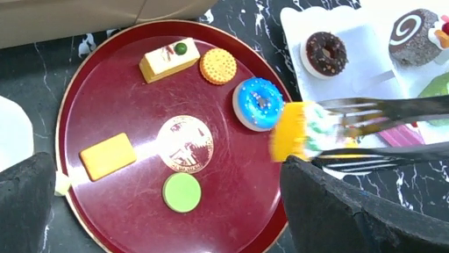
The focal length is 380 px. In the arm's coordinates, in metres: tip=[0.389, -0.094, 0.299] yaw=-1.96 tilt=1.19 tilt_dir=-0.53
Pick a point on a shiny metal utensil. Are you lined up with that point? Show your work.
Shiny metal utensil: at (374, 115)
Spot straight below the gripper: (82, 201)
Offset right in the image ≈ 0.175 m
Offset up in the image ≈ 0.050 m
Image right, in the arm's axes = (cos(yaw), sin(yaw)) = (cos(-1.96), sin(-1.96)) = (-0.379, -0.925)
Image up, in the arm's axes = (-sin(yaw), cos(yaw)) = (0.925, -0.379)
Move = offset right * image right + offset up * image up = 0.175 * (-0.379, -0.925) + 0.050 * (0.925, -0.379) = (-0.020, -0.181) m
Target = tip + move = (0.389, -0.094) + (-0.020, -0.181) = (0.369, -0.275) m
Length of the move = sqrt((-0.020)^2 + (-0.181)^2) = 0.182 m
Lined up (within 0.02 m)? 0.182 >= 0.02, so no
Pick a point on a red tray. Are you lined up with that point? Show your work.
Red tray: at (195, 246)
Spot straight below the gripper: (82, 201)
Offset right in the image ≈ 0.127 m
Offset up in the image ≈ -0.047 m
Image right, in the arm's axes = (cos(yaw), sin(yaw)) = (cos(-1.96), sin(-1.96)) = (-0.379, -0.925)
Image up, in the arm's axes = (-sin(yaw), cos(yaw)) = (0.925, -0.379)
Move = offset right * image right + offset up * image up = 0.127 * (-0.379, -0.925) + (-0.047) * (0.925, -0.379) = (-0.092, -0.100) m
Target = tip + move = (0.389, -0.094) + (-0.092, -0.100) = (0.297, -0.194) m
Length of the move = sqrt((-0.092)^2 + (-0.100)^2) = 0.136 m
Lined up (within 0.02 m)? 0.136 >= 0.02, so no
